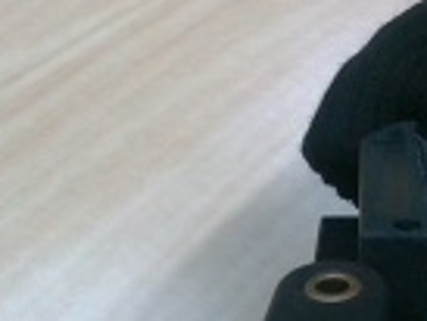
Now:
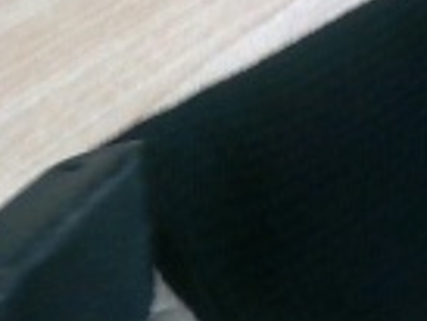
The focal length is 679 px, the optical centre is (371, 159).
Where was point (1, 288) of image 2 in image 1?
on the gripper
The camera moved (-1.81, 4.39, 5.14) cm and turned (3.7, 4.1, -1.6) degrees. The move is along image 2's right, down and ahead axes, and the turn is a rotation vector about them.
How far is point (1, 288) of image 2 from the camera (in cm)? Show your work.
In image 1: it moves with the camera, so can't triangulate
Estimated depth ≈ 6.2 cm
